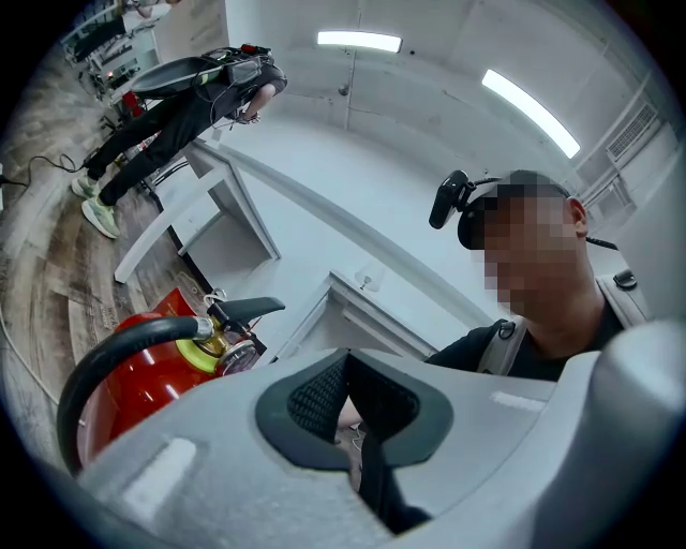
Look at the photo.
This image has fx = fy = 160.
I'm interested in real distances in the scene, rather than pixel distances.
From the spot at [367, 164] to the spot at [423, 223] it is 3.5 ft.
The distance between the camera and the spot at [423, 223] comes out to 5.3 ft.
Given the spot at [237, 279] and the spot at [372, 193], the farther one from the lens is the spot at [372, 193].
